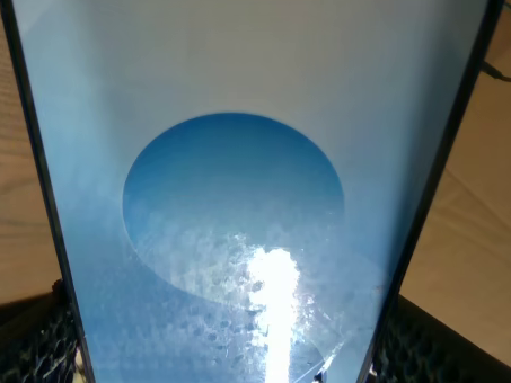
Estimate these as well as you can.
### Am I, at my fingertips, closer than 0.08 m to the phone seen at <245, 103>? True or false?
True.

